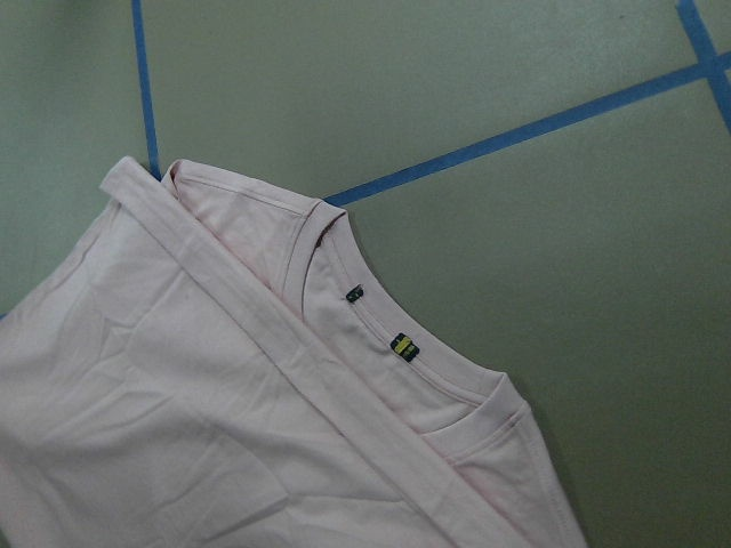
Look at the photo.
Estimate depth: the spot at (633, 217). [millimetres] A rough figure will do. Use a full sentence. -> The distance from the camera to the spot at (633, 217) is 303 millimeters.
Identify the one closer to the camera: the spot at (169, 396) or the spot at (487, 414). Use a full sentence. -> Between the spot at (487, 414) and the spot at (169, 396), the nearer to the camera turns out to be the spot at (487, 414).
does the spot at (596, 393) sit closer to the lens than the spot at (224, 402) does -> yep
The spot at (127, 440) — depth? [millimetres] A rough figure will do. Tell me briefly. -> The spot at (127, 440) sits 396 millimeters from the camera.
